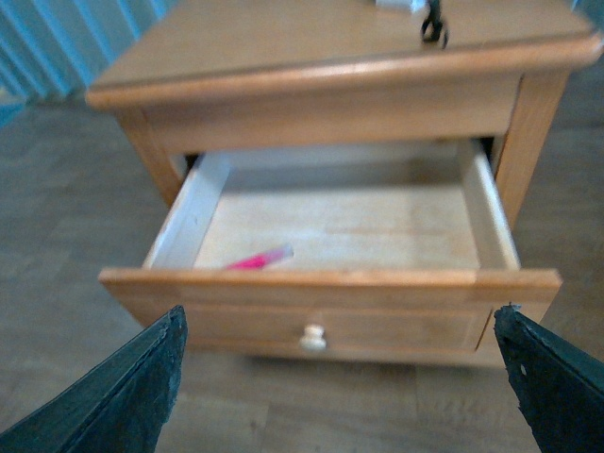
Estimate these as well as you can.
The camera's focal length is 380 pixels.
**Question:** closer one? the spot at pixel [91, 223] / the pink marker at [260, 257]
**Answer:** pink marker at [260, 257]

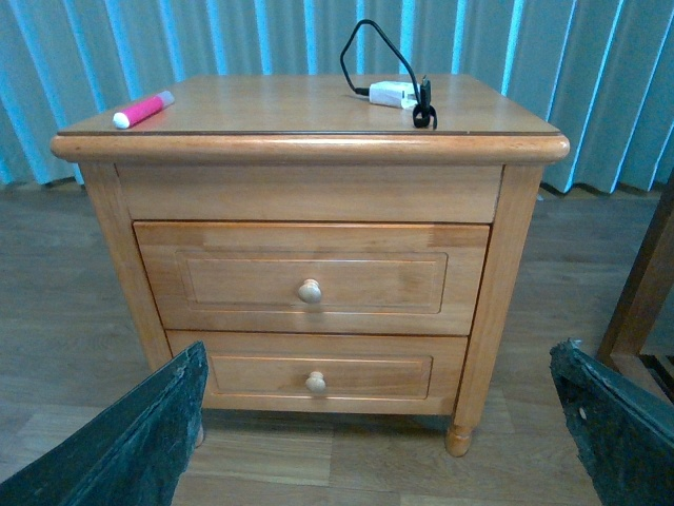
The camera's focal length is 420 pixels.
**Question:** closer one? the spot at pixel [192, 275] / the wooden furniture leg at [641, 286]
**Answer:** spot at pixel [192, 275]

